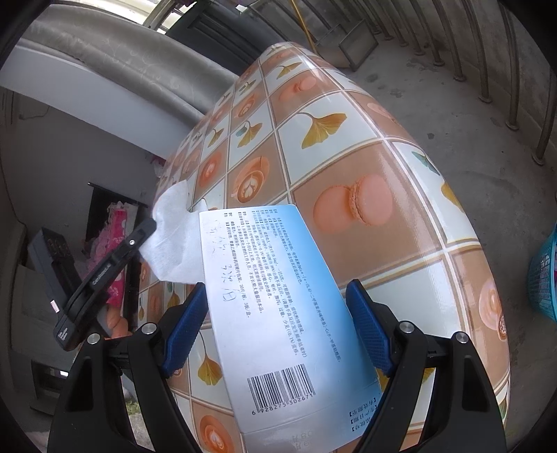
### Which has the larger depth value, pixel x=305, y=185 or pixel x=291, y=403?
Pixel x=305, y=185.

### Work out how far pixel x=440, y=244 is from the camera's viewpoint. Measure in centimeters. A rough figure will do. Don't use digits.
Nine centimetres.

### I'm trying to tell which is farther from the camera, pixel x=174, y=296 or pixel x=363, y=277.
Pixel x=174, y=296.

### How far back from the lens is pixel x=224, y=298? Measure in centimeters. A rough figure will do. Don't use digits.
Ten centimetres.

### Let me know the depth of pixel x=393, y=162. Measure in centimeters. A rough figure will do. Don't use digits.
Thirteen centimetres.

